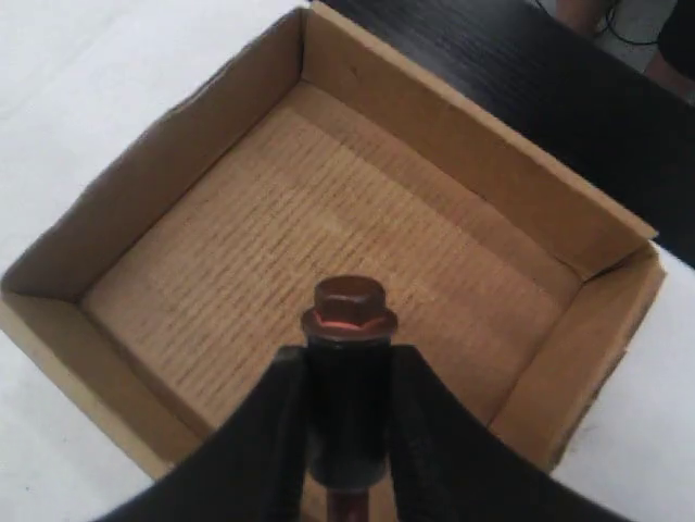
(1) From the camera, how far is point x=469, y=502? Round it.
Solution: 6 cm
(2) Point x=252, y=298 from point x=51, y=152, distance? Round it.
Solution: 11 cm
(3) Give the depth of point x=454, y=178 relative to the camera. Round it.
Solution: 23 cm
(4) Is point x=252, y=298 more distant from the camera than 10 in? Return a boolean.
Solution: false
